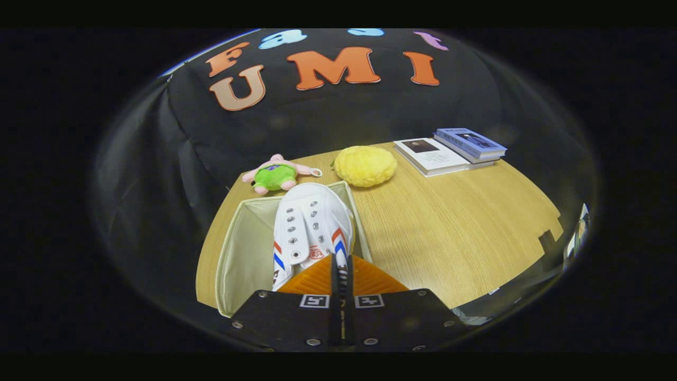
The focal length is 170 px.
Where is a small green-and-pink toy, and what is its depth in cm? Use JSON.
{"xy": [273, 176], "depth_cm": 46.2}
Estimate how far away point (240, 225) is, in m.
0.242
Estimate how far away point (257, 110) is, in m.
0.617
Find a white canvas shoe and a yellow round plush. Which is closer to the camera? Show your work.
White canvas shoe: pixel (313, 230), depth ≈ 15.4 cm
Yellow round plush: pixel (365, 164), depth ≈ 40.4 cm
Comparison: 15.4 < 40.4
Closer: white canvas shoe
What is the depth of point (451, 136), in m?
0.488
